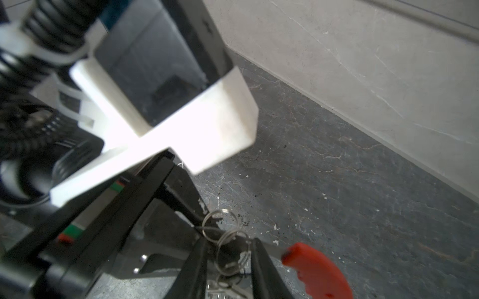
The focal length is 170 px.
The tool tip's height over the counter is 10.1in.
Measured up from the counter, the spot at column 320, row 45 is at 4.5in.
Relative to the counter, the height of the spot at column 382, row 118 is 1.5in.
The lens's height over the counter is 14.3in.
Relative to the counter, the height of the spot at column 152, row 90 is 12.9in.
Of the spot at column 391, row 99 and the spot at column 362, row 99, the spot at column 391, row 99 is higher.
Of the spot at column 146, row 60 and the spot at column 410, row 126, the spot at column 410, row 126 is lower.
